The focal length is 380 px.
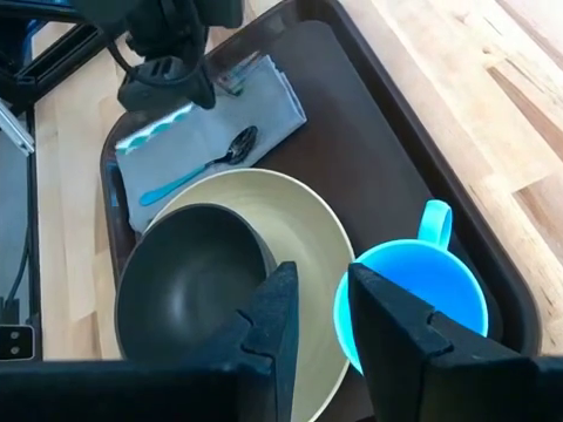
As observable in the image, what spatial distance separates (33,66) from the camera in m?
0.670

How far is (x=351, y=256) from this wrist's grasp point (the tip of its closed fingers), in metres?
0.205

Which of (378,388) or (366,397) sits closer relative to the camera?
(378,388)

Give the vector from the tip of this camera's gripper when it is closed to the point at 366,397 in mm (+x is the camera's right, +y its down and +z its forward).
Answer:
(53, 126, 185)

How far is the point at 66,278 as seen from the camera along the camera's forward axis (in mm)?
502

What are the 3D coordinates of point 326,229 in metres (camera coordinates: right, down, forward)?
(0.039, 0.016, 0.332)

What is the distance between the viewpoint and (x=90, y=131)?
57.7 cm

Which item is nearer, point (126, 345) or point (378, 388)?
point (378, 388)

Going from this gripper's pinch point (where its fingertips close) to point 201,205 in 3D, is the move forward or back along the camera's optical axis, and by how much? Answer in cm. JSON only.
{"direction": "forward", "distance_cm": 21.5}

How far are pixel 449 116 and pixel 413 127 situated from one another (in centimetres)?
3.6

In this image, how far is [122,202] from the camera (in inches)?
19.07

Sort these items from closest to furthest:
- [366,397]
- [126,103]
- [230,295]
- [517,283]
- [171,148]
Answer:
[517,283]
[366,397]
[126,103]
[230,295]
[171,148]

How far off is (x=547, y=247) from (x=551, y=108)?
0.117 metres

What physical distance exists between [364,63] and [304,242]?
0.192 m

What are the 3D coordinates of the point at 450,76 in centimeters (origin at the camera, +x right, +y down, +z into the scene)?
(15.8, -12.5, 35.1)

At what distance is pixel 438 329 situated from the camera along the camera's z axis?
66 mm

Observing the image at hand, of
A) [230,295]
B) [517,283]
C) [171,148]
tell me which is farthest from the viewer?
[171,148]

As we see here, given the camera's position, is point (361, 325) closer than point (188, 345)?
Yes

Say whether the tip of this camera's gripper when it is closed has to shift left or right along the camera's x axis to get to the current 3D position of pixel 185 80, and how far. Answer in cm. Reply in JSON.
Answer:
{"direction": "left", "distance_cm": 9.0}

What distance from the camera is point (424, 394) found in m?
0.060

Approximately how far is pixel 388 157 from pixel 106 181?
354 mm

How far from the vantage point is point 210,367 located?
3.6 cm

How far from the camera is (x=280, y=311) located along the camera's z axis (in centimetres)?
7.5

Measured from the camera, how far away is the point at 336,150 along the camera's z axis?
1.244ft

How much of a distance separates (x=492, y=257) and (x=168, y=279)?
27.4 cm

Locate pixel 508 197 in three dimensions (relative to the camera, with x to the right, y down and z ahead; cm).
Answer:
(18.0, -1.1, 29.8)

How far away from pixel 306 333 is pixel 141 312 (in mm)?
147
